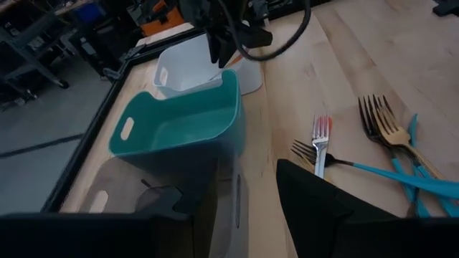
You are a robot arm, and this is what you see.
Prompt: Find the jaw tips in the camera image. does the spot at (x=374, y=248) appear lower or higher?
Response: In the camera image, the spot at (x=374, y=248) appears lower than the jaw tips.

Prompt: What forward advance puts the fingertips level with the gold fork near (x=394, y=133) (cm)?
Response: Roughly 16.3 cm.

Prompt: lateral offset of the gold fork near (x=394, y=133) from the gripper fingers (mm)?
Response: 186 mm right to line up with the gold fork near (x=394, y=133).

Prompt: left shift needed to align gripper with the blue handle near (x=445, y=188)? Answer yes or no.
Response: no

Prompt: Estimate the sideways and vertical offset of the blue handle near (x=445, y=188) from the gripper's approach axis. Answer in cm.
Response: To center the blue handle near (x=445, y=188) on the tool axis, the gripper moves 19.7 cm right and 7.2 cm down.

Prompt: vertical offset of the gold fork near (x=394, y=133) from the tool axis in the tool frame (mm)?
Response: The TCP, moving up or down in the end effector's frame to center on the gold fork near (x=394, y=133), needs to go 41 mm down.

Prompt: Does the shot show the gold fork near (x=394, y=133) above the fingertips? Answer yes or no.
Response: Yes.

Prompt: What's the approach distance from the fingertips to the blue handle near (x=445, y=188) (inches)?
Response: That'd be 3.7 in.

